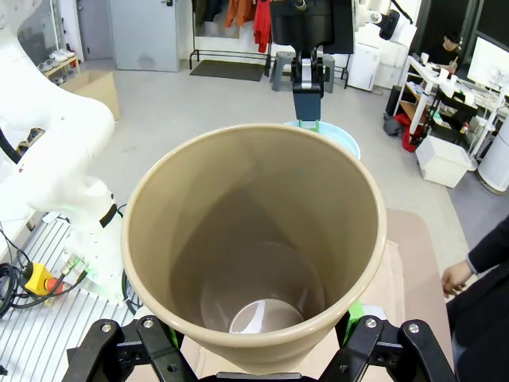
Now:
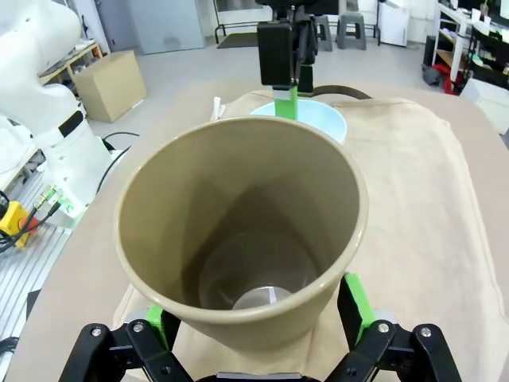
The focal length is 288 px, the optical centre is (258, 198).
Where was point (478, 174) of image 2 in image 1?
[408, 287]
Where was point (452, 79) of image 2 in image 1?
[411, 132]
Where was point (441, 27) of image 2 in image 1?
[408, 80]
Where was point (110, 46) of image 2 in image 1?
[84, 54]
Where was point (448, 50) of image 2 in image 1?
[411, 102]
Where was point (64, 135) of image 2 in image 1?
[103, 226]
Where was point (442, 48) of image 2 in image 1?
[406, 100]
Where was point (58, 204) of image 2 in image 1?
[85, 272]
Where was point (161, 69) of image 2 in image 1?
[135, 90]
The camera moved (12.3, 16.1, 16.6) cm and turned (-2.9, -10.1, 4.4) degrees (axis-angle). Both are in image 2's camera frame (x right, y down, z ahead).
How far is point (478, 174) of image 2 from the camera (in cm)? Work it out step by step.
Same point in image 1: (408, 287)
Lens distortion: too large to triangulate
Estimated depth ≈ 29.5 cm
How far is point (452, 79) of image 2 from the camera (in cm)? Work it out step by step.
Same point in image 1: (411, 132)
Lens distortion: too large to triangulate
Estimated depth ≈ 194.1 cm
